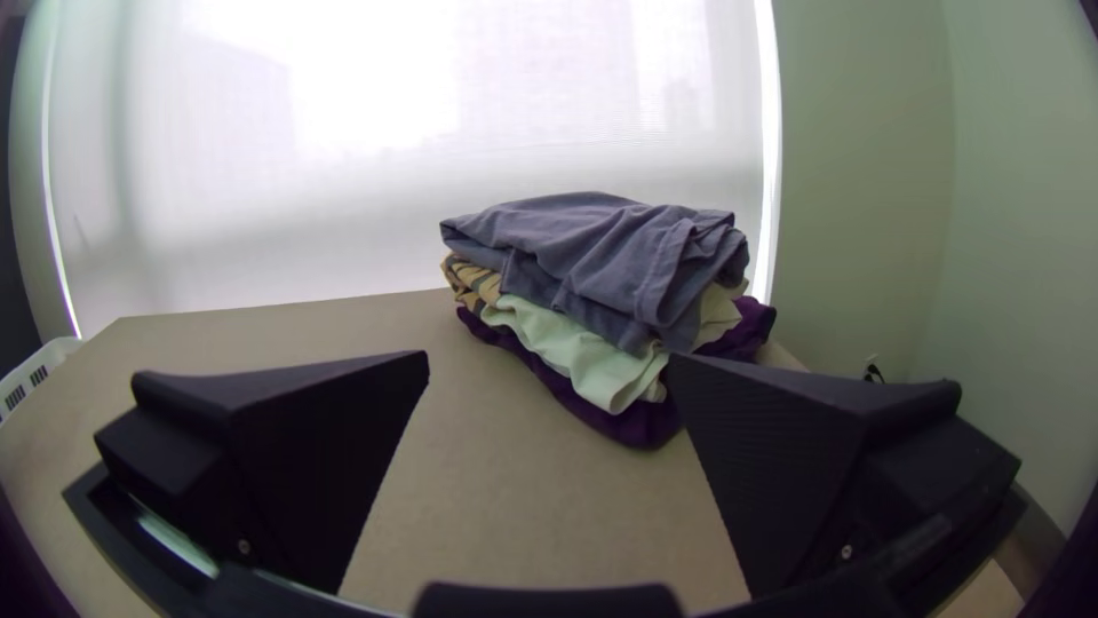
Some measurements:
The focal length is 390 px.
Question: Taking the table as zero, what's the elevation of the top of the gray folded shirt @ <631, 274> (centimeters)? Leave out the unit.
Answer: 13.6

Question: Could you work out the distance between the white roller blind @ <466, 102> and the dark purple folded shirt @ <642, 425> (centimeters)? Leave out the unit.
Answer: 50.9

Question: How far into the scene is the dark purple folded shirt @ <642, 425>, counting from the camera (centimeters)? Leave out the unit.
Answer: 24.7

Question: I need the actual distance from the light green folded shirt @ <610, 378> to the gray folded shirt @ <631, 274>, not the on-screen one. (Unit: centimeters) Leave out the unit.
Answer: 7.6

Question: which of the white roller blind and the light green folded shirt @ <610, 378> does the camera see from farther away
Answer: white roller blind

